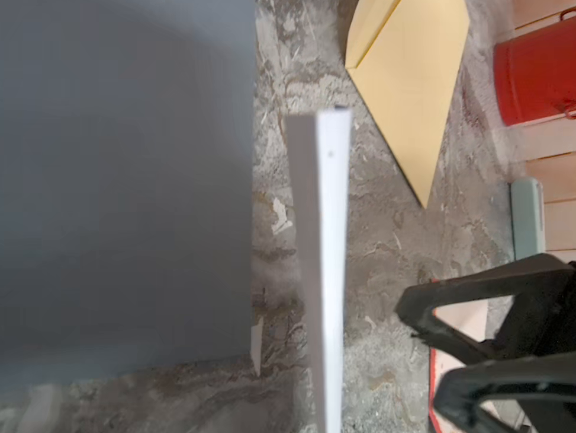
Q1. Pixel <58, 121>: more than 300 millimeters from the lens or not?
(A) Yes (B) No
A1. (B)

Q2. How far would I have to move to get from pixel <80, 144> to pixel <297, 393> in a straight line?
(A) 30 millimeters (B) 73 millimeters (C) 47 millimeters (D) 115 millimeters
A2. (D)

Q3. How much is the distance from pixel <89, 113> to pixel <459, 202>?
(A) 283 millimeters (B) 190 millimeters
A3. (A)

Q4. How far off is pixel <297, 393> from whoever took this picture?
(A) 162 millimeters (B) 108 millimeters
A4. (A)

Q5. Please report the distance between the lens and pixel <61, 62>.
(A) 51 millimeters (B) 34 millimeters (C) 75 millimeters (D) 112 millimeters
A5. (D)

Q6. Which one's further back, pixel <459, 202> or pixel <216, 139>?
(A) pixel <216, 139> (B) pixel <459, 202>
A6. (B)

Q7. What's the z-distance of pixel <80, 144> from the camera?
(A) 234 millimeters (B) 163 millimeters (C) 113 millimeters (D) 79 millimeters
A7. (C)

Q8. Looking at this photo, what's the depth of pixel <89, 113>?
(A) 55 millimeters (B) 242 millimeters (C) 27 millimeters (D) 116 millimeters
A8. (D)

